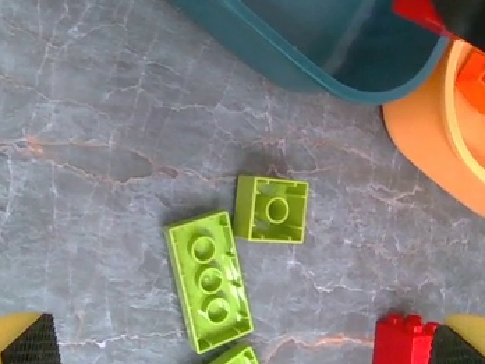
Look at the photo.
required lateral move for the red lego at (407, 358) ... right
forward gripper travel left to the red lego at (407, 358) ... 6.0 inches
